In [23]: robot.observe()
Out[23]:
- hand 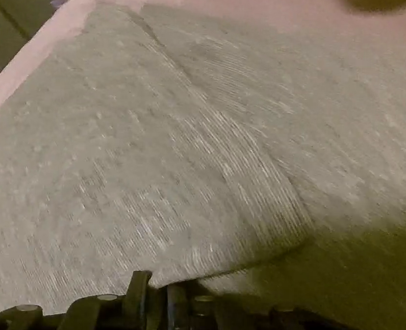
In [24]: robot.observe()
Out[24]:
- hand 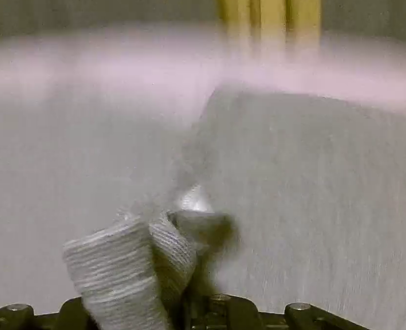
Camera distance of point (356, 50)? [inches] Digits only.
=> 39.8
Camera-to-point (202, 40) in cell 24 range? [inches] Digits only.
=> 43.4
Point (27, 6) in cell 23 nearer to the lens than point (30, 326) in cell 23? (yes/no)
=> No.
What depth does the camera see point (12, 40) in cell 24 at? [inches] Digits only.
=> 50.1
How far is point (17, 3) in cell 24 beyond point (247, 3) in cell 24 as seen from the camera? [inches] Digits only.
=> 6.7
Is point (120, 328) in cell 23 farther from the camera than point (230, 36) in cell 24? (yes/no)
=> No.
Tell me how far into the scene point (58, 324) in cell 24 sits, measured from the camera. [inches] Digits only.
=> 2.9
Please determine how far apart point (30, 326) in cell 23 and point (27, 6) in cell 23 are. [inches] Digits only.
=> 40.8
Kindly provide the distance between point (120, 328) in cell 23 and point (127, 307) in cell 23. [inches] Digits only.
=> 0.4
